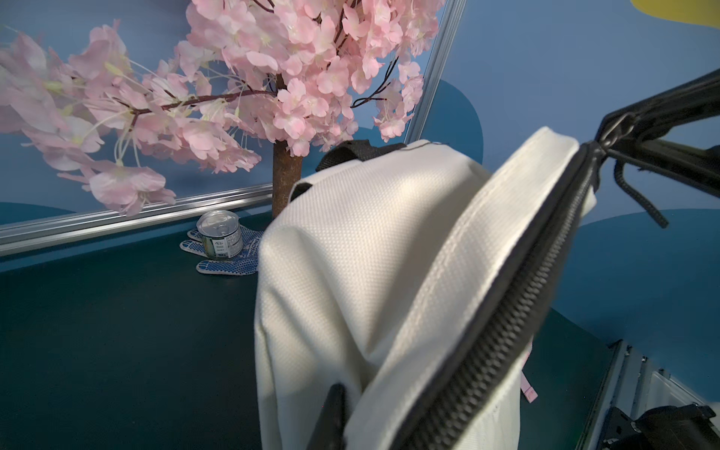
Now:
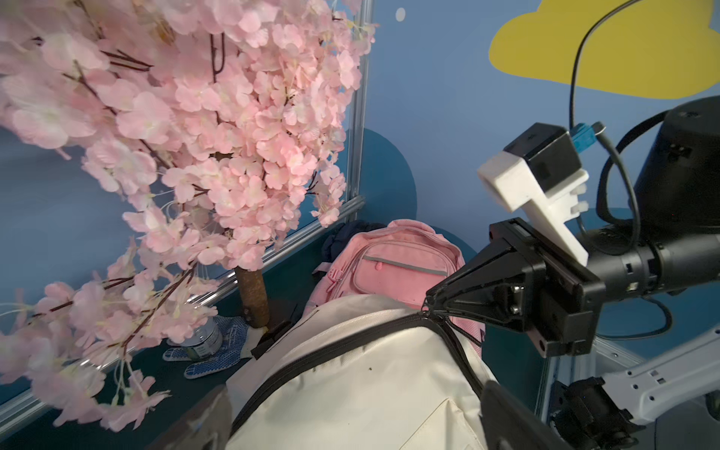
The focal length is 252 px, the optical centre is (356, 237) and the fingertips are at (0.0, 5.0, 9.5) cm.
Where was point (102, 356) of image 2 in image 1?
[107, 113]
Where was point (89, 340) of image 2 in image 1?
[98, 94]
